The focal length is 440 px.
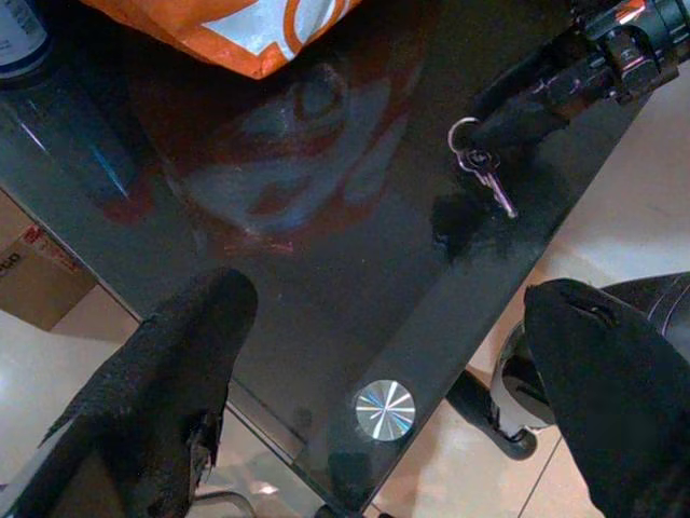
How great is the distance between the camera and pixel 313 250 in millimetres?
254

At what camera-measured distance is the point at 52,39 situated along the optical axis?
1.103 ft

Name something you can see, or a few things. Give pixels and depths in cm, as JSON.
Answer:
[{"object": "keys", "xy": [480, 174], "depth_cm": 26.6}]

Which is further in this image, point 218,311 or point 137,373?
point 218,311

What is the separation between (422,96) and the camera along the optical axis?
1.011 ft

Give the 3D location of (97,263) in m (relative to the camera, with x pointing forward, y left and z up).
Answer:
(0.253, 0.145, -0.003)

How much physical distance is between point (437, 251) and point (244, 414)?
0.441 feet

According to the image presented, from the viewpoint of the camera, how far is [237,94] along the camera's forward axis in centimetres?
31.7

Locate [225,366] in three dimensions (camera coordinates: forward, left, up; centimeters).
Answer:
(8.5, 2.4, -2.1)

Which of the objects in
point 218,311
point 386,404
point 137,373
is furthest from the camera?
point 386,404

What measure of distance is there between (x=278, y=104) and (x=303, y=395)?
8.02 inches

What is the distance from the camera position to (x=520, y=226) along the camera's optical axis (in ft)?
0.834

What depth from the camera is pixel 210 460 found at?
77mm

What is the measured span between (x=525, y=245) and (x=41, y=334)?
84.6cm

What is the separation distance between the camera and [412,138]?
0.290 m

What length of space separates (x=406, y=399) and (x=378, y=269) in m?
0.072

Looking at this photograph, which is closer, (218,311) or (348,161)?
(218,311)

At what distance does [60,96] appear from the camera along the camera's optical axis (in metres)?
0.319
